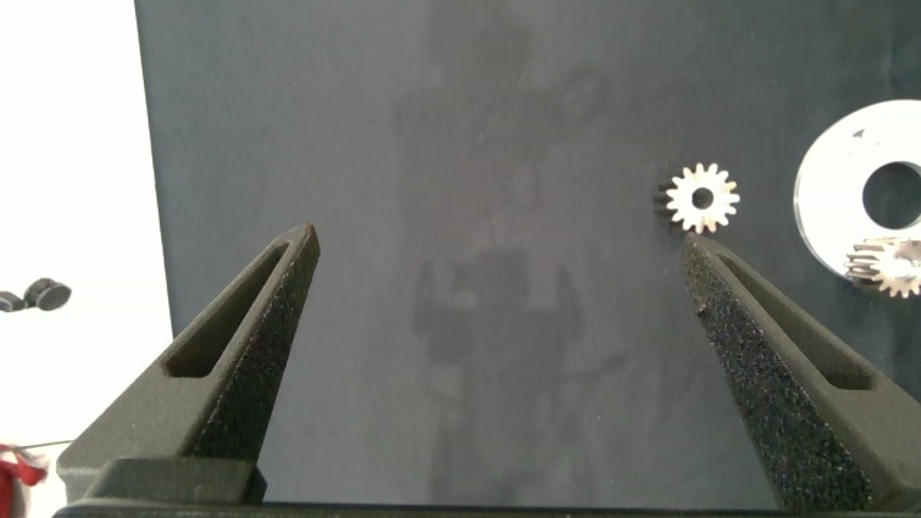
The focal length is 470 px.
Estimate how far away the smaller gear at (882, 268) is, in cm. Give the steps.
True span: about 3.7 cm
Edge pixels: (882, 239), (882, 291)
Span in pixels = 291 - 239 = 52 px
Distance from the camera = focal length * true span / span in pixels = 470 * 3.7 / 52 = 33.4 cm
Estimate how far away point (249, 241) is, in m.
0.39
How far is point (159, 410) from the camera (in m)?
0.07
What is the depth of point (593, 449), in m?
0.38
